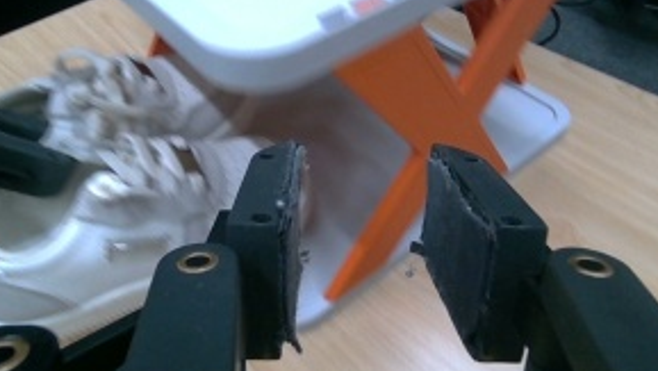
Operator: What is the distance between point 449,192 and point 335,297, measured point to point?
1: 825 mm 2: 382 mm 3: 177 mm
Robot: 3
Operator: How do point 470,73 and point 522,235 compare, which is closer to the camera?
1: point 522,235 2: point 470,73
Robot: 1
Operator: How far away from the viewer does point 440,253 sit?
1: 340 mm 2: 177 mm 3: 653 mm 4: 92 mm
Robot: 4
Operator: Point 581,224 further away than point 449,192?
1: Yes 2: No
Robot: 1
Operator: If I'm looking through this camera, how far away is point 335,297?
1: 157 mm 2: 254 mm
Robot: 2
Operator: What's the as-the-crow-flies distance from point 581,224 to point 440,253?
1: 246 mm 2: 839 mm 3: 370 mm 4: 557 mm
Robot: 1
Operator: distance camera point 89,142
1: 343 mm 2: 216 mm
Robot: 2
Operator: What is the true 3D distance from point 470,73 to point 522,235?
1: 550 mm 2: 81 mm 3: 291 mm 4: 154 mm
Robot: 4
